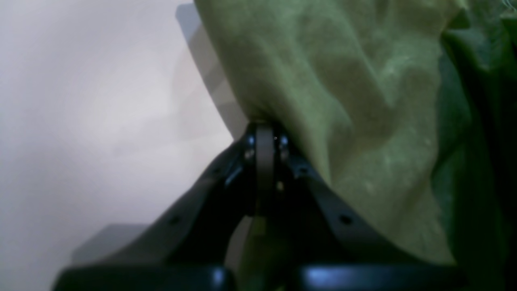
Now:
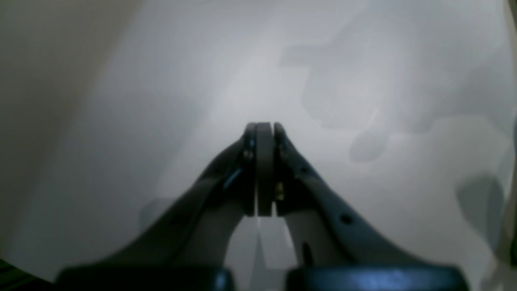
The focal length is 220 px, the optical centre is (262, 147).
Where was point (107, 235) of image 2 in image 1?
out of view
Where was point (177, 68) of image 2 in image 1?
out of view
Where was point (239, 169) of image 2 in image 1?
on the gripper
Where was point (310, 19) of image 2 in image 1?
out of view
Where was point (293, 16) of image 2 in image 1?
out of view
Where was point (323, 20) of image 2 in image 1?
out of view
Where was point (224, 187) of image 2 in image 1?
on the gripper
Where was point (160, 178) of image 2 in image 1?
out of view
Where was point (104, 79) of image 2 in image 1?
out of view
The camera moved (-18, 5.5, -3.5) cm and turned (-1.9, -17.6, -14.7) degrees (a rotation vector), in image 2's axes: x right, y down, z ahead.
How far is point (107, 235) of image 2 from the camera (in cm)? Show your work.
Same point in image 1: out of view, so can't triangulate
Depth by eye ≈ 16.8 cm
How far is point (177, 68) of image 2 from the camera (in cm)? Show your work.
Same point in image 1: out of view, so can't triangulate
Depth by eye ≈ 16.6 cm
